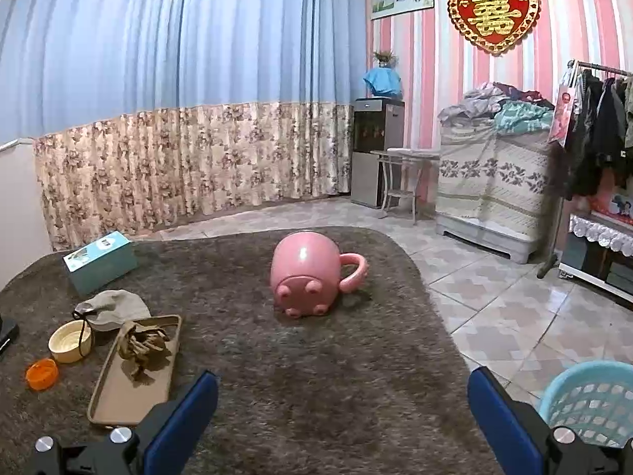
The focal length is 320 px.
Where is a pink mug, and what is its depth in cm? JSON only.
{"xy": [311, 278], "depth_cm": 30.6}
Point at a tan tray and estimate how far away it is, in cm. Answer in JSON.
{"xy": [128, 393], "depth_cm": 21.0}
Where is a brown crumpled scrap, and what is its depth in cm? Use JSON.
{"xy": [143, 343], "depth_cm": 23.4}
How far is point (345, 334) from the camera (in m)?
0.296
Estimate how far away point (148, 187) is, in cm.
200.0
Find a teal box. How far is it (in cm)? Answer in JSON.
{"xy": [100, 263], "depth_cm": 35.5}
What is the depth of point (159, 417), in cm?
7.4
